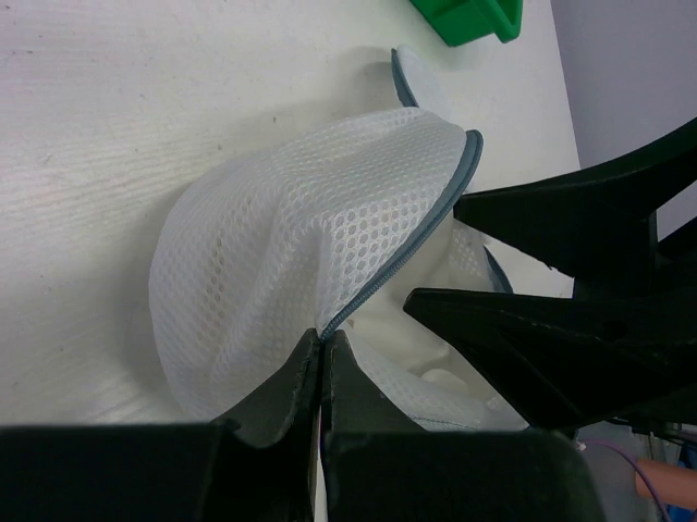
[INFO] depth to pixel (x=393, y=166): 159 mm
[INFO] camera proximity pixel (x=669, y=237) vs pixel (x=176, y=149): pixel (x=669, y=237)
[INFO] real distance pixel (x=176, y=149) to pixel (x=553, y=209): 189 mm
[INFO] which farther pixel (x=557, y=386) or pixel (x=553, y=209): pixel (x=553, y=209)
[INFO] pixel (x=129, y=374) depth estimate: 195 mm
